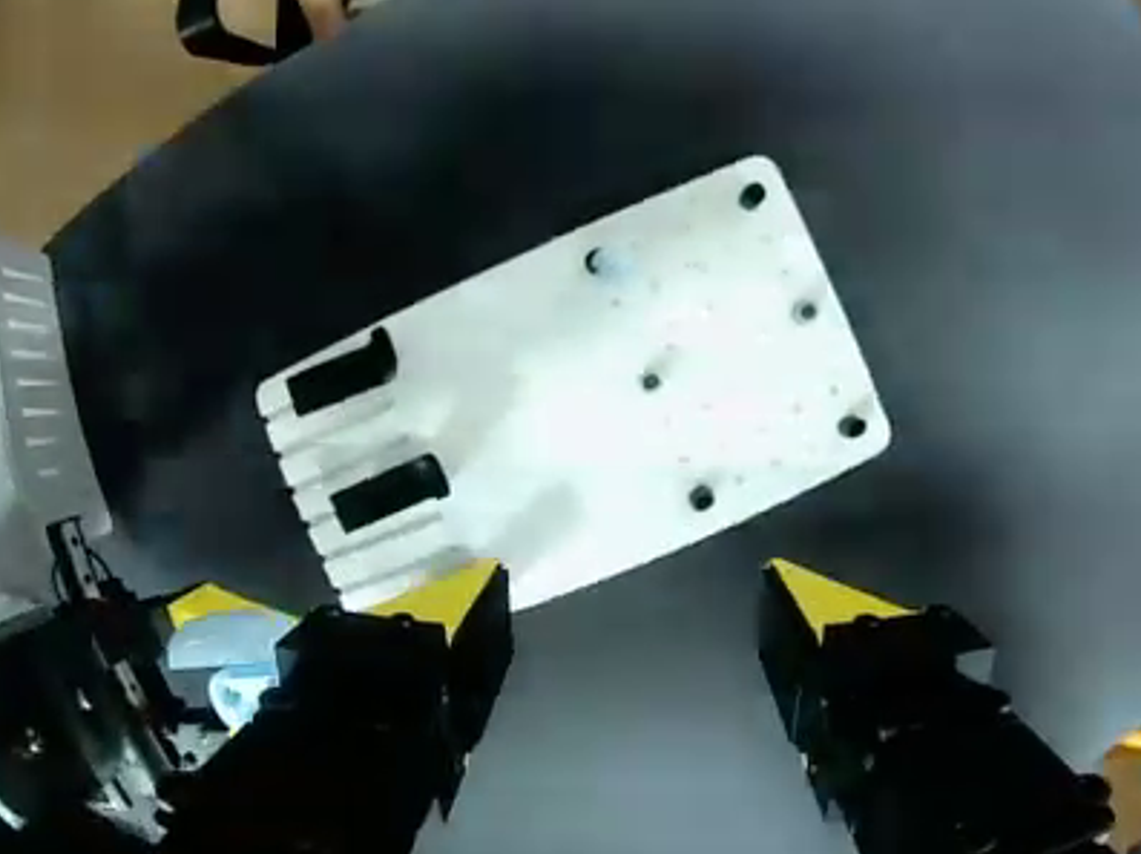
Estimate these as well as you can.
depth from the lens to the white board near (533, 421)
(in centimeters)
~28.2 centimeters
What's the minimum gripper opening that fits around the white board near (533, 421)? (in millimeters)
~159 millimeters
